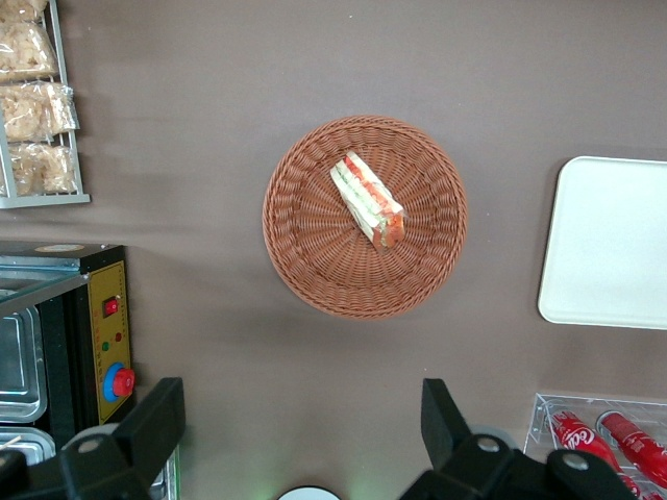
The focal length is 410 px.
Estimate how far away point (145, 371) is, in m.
0.683
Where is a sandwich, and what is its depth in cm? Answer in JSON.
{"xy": [368, 201], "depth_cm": 51.5}
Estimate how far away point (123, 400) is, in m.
0.636
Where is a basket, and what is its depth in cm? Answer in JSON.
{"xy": [302, 270], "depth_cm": 61.8}
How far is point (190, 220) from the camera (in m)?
0.635
